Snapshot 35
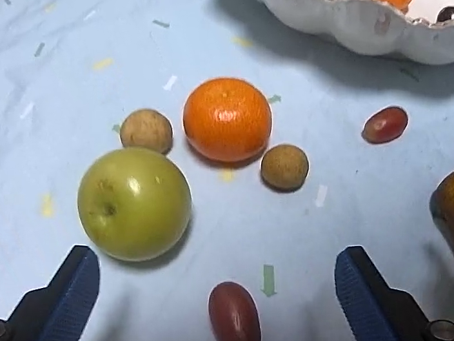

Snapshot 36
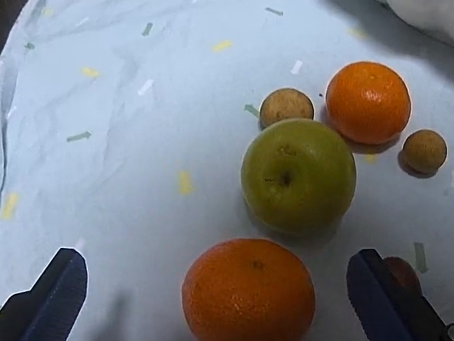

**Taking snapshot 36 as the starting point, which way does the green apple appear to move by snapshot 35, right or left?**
Left

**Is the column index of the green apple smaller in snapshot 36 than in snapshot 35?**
No

